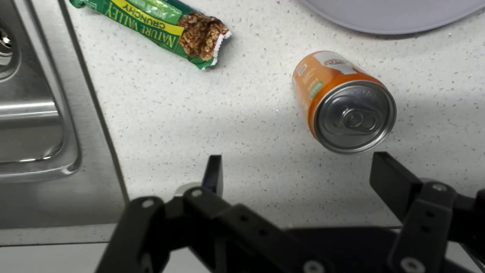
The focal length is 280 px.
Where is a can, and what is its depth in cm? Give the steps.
Pixel: (344, 99)
Opposite edges: (317, 140), (362, 70)
Span in pixels = √((362 - 317)² + (140 - 70)²) = 83 px
Real span ≈ 5.4 cm
Distance = focal length × real span / span in pixels = 280 × 5.4 / 83 = 18.2 cm
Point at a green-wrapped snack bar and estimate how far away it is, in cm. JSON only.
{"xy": [187, 32], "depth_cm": 23.6}
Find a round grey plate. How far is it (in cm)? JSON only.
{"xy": [371, 16], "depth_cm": 23.9}
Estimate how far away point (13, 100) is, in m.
0.301
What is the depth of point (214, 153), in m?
0.314
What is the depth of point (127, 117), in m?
0.300
